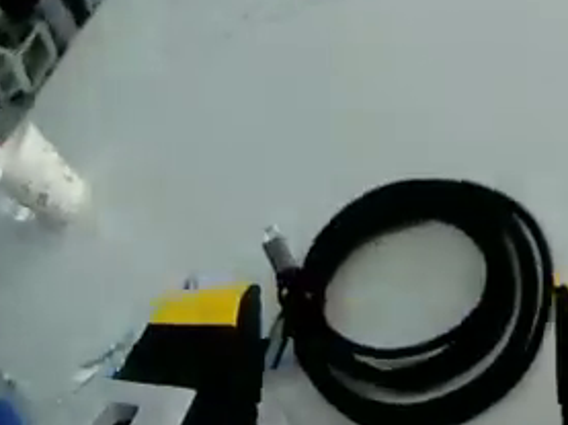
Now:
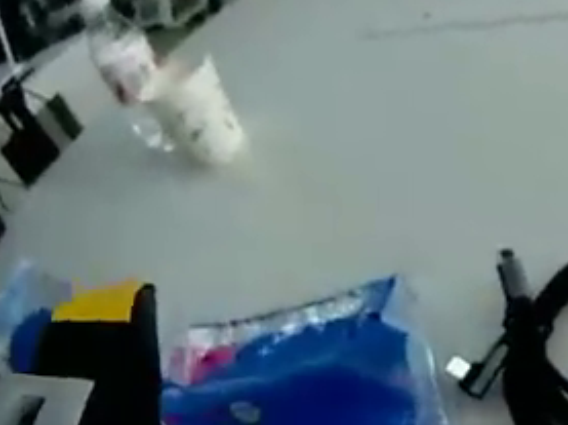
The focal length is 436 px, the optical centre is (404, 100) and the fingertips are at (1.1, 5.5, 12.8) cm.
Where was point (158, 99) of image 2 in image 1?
[4, 178]
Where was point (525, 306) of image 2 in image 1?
[293, 277]
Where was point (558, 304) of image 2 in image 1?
[332, 268]
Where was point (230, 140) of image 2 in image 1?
[73, 193]
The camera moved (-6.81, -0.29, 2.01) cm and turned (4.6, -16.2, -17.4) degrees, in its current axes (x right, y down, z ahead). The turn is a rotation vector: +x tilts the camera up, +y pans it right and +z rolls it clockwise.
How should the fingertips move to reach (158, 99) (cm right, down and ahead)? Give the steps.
Same point in image 1: (4, 178)
Lens distortion: too large to triangulate
Estimated depth: about 29.5 cm
Right of the camera: about -18.7 cm
Down from the camera: about -0.1 cm
From the fingertips = (right, down, depth) - fingertips = (-18.7, -0.1, 29.5) - (1.1, 5.5, 12.8) = (-19.8, -5.6, 16.7) cm
Is that point where the fingertips would close? no
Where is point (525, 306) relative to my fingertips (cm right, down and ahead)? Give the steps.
Same point in image 1: (293, 277)
Lens distortion: too large to triangulate
Estimated depth: about 15.0 cm
Right of the camera: about 4.7 cm
Down from the camera: about 8.0 cm
From the fingertips = (right, down, depth) - fingertips = (4.7, 8.0, 15.0) - (1.1, 5.5, 12.8) = (3.6, 2.5, 2.2) cm
Is that point where the fingertips would close? no
